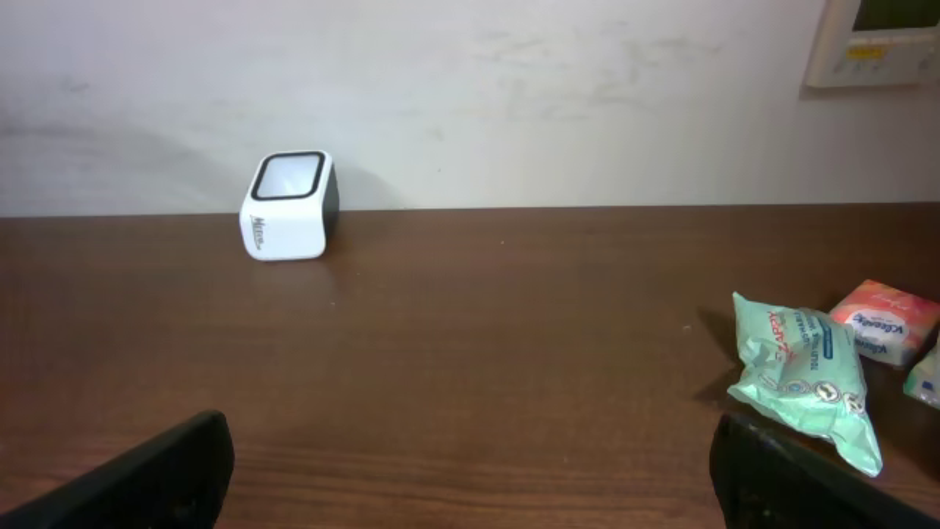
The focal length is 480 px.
Find: distance between gripper tips and the green packet near (801, 384).
~0.283 m.

I need to know whether the orange packet near (892, 318) is less than 0.6 m from the hand's fingertips. Yes or no?
Yes.

